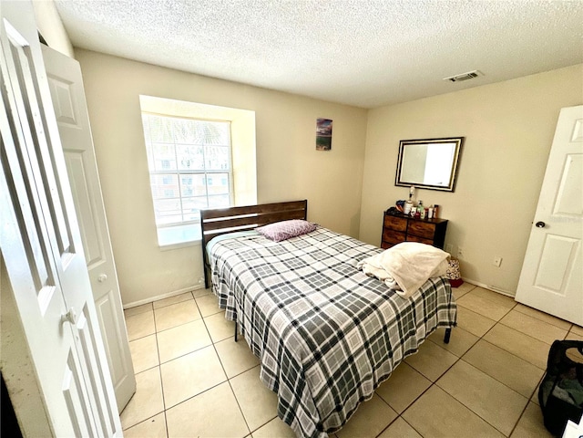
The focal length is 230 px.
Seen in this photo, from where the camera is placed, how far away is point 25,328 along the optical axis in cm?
46

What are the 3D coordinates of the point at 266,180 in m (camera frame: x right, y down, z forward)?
(-0.33, -0.51, 3.05)

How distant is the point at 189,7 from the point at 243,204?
2049mm

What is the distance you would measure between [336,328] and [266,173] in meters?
2.24

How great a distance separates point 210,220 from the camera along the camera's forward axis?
2.71 meters

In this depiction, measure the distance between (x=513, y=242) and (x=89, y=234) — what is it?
3.84 meters

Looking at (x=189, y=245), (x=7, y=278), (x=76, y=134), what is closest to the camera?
(x=7, y=278)

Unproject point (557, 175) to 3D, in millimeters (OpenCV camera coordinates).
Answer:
(2548, -414, 2199)

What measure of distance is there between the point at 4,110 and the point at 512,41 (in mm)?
2793

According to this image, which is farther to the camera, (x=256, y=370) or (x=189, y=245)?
(x=189, y=245)

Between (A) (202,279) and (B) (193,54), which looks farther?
(A) (202,279)

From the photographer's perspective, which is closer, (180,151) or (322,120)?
(180,151)

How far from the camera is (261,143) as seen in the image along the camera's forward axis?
292 cm

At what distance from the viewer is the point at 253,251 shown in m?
2.18

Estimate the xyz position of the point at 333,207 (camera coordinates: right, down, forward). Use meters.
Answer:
(0.71, -0.19, 3.87)

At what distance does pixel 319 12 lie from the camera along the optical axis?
1.42m

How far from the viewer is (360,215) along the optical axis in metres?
4.27

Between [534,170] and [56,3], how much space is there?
414cm

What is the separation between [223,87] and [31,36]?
206cm

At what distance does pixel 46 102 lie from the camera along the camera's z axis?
782 millimetres

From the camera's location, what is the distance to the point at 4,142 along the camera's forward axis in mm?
464

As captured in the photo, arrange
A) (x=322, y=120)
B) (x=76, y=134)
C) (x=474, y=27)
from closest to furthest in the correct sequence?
(x=76, y=134), (x=474, y=27), (x=322, y=120)

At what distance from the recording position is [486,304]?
253 centimetres
